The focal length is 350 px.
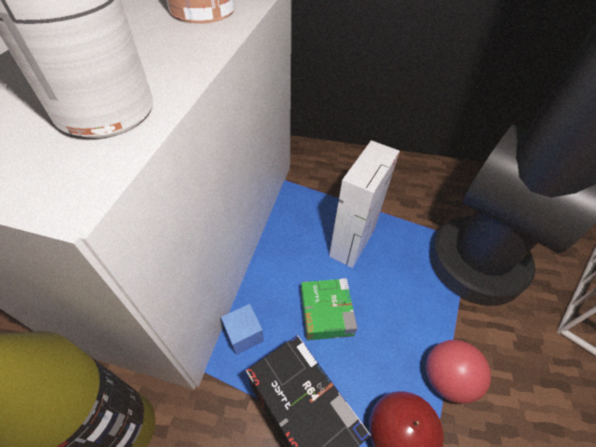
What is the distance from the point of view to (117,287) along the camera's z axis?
22.4cm

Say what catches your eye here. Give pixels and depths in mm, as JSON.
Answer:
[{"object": "box", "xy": [328, 309], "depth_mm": 447}, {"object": "ball", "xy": [458, 372], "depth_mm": 370}, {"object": "block", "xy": [243, 329], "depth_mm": 418}]

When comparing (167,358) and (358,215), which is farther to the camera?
(358,215)

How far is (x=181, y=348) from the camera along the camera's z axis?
13.31 inches

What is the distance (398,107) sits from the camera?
767mm

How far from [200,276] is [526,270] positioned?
0.431 metres

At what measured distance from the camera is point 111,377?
305 mm

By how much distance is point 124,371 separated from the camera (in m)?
0.424

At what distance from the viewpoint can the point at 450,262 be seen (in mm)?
488

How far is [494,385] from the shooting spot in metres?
0.424

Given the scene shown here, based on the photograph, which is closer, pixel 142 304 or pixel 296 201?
pixel 142 304

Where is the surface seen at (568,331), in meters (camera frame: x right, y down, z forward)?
(0.352, 0.140, 0.459)

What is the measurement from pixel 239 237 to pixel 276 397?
0.190 meters

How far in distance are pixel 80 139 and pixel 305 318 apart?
312 mm

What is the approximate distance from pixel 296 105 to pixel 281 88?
342mm

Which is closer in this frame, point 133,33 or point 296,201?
point 133,33

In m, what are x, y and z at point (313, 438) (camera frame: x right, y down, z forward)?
(0.014, 0.194, 0.318)

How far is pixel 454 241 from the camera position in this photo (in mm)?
510
